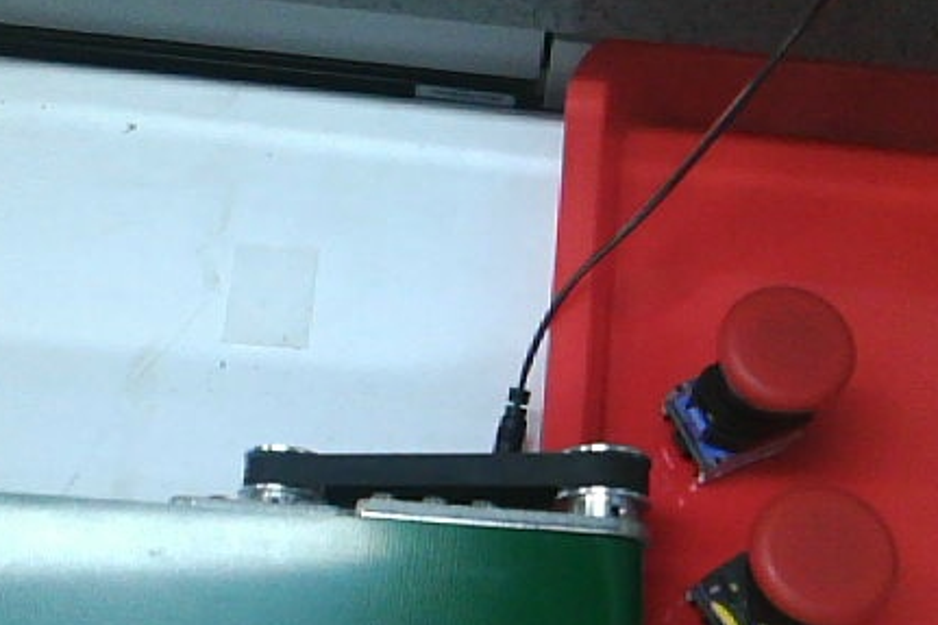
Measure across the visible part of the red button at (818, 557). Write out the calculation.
True size ≈ 3.7 cm
Endpoints: (749, 557), (895, 557)
Size in pixels = 895 − 749 = 146 px
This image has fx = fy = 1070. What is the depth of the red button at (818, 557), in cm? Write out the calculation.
Distance = focal length × true size / size in pixels = 1070 × 3.7 / 146 = 27.1 cm
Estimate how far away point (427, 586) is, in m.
0.279
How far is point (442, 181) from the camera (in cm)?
40.4
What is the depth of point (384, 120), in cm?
41.2
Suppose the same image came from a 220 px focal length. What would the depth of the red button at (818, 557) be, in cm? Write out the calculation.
Distance = focal length × true size / size in pixels = 220 × 3.7 / 146 = 5.6 cm
